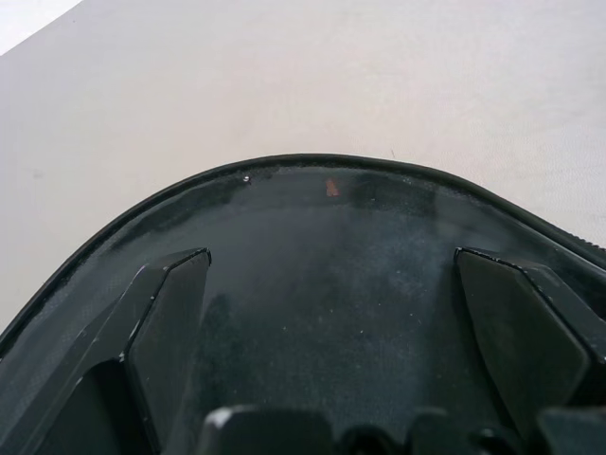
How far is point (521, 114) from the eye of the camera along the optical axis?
0.488 ft

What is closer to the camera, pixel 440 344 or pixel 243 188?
pixel 440 344

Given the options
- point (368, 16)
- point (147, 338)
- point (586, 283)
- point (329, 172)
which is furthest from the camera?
point (368, 16)

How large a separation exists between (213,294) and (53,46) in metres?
0.30

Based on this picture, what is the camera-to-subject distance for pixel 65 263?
0.433ft

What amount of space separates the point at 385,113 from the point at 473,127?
0.04m

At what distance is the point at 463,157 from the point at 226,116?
11.3 centimetres

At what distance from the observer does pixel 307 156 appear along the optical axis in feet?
0.47

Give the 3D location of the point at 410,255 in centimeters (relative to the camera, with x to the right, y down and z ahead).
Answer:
(3.2, 0.8, 11.0)

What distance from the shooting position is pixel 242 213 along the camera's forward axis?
13.3 cm

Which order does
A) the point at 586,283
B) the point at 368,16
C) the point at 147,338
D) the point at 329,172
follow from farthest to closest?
the point at 368,16
the point at 329,172
the point at 586,283
the point at 147,338

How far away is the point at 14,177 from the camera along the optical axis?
7.60 inches

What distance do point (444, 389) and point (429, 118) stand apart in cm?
11.1

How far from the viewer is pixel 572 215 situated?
4.85 inches

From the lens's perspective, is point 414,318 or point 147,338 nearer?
point 147,338

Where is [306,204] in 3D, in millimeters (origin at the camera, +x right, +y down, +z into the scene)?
(1, -9, 129)

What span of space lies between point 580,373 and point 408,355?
4.1cm

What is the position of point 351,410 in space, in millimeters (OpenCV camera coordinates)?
(12, 44, 90)

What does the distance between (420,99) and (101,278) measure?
0.488 ft

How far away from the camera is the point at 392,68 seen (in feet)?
0.61

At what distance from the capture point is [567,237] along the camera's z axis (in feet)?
0.32

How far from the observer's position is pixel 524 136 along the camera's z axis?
0.466 feet
